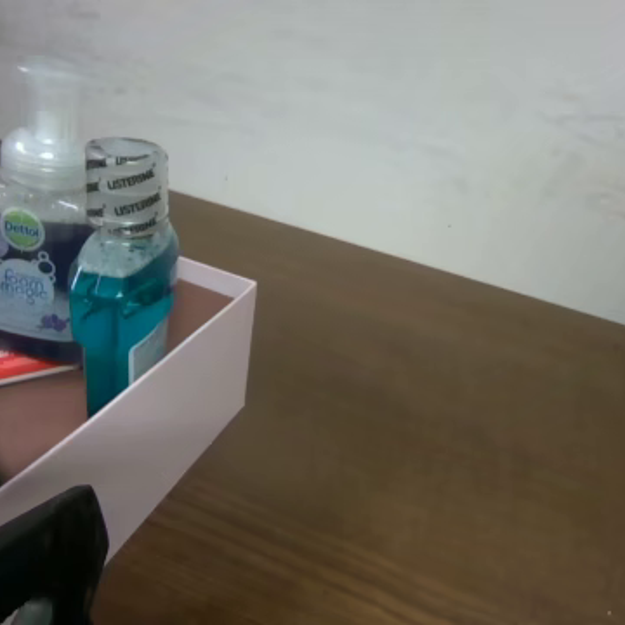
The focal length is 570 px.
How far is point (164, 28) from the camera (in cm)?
60.6
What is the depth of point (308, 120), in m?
0.607
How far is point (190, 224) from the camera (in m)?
0.607
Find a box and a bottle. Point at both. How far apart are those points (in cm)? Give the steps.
Box: at (125, 452), depth: about 24.0 cm
Bottle: at (125, 268), depth: about 23.1 cm
Offset in the image plane: about 7.8 cm
Depth offset = 24.0 - 23.1 = 0.9 cm
Straight-line distance = sqrt(offset in the image plane^2 + depth offset^2) = sqrt(7.8^2 + 0.9^2) = 7.9 cm
